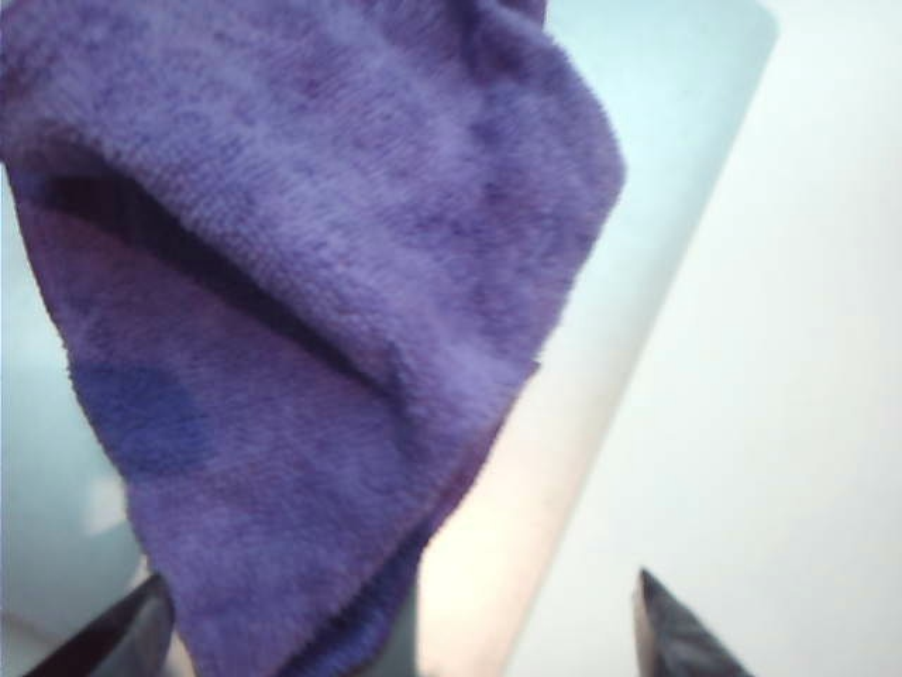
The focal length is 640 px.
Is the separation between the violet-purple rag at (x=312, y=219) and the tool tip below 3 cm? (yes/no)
No.
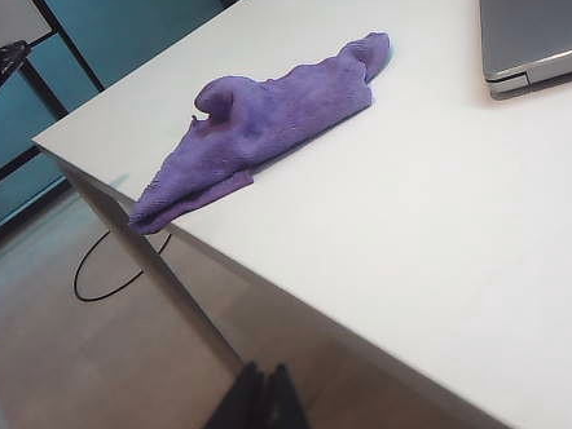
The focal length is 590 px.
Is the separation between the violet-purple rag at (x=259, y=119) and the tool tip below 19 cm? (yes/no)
No.
